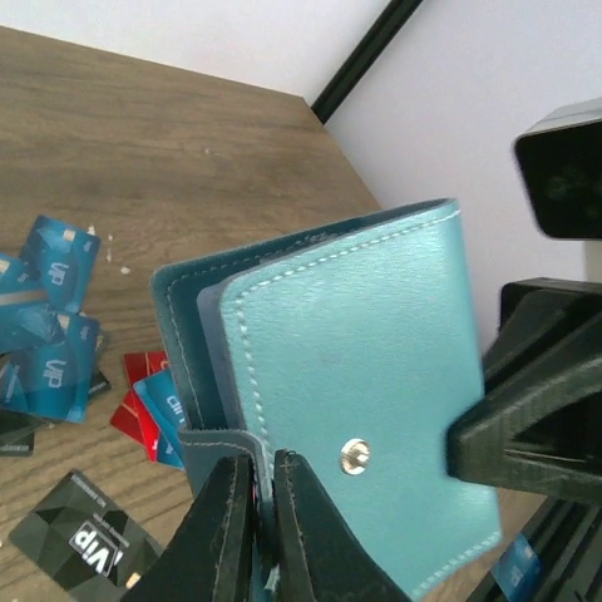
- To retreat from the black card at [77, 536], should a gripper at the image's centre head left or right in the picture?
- Right.
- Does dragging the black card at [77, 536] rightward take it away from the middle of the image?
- No.
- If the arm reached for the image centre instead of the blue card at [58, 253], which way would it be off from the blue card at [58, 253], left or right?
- Right.
